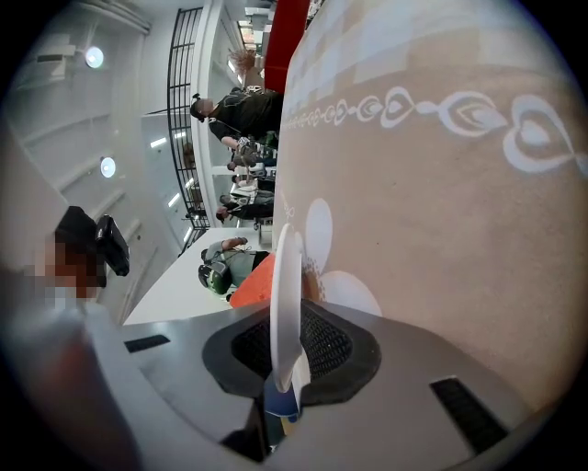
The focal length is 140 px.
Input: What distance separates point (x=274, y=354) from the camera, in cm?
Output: approximately 7.5 cm
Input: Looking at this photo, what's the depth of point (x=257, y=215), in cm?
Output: approximately 268.4 cm
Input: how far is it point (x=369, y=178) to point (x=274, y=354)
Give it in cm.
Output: approximately 12.1 cm
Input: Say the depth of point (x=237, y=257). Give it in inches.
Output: approximately 56.8 in
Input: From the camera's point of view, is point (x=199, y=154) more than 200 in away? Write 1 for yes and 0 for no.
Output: 0
